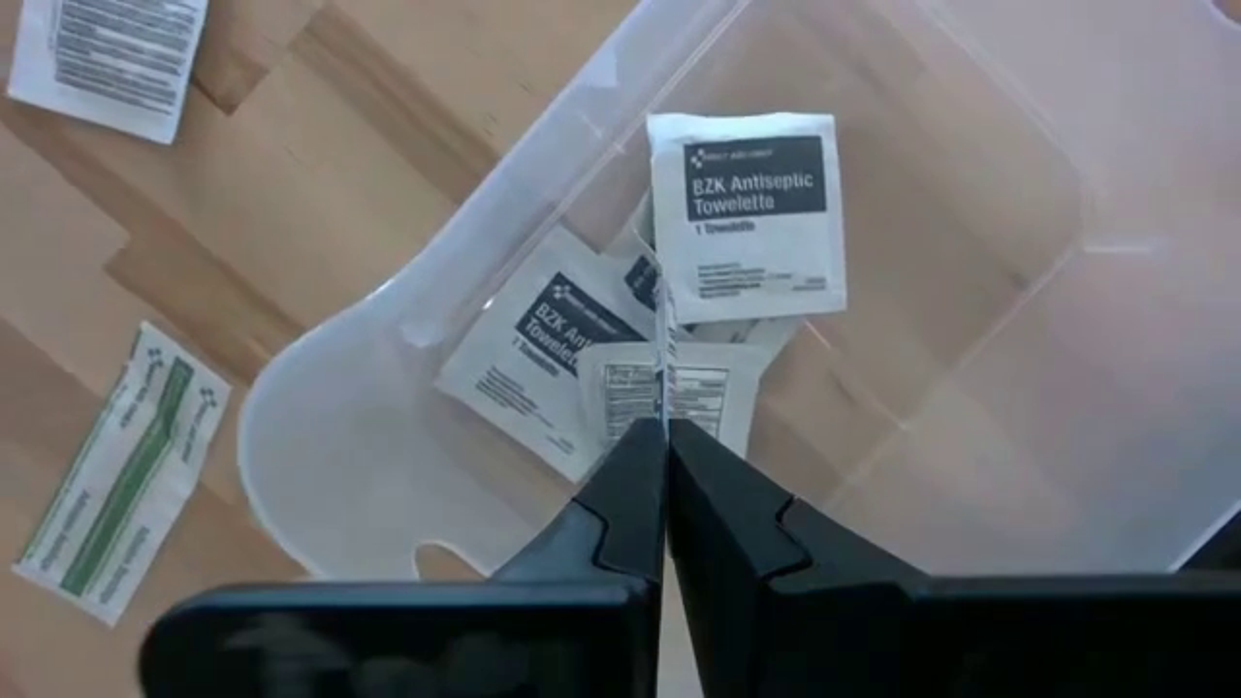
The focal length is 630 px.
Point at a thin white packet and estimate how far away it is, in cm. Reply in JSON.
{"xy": [127, 487], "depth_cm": 18.4}
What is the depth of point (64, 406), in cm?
18.1
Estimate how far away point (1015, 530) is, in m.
0.189
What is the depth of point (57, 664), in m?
0.191
